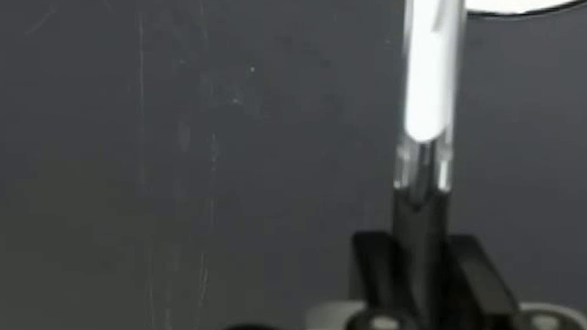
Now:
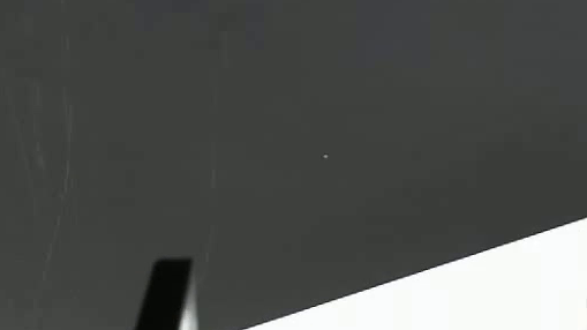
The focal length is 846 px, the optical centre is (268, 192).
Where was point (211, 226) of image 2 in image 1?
out of view
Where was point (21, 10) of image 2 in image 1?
[173, 178]
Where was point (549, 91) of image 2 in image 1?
out of view
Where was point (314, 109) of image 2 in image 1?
hidden
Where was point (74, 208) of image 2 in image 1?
out of view
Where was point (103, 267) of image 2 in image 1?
out of view
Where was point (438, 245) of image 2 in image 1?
out of view
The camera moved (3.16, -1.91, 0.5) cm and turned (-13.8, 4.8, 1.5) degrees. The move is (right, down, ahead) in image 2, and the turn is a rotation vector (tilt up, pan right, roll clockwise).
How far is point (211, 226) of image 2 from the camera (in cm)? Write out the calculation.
Same point in image 1: out of view, so can't triangulate
Estimated depth ≈ 52.6 cm
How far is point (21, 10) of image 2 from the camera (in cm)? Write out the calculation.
Same point in image 1: (173, 178)
Lens distortion: small
With the camera's turn undone = (173, 178) rotated by (13.8, -4.8, -1.5) degrees = (92, -29)
Shift in x = 92 - 21 = 71 px
Pixels from centre = 92 - 268 = -176 px
Depth = (focal length × move right - pixels from centre × move ahead) / shift = (846 × 3.16 - (-176) × 0.5) / 71 = (2673.36 - (-88)) / 71 = 2761.36 / 71 = 38.9 cm
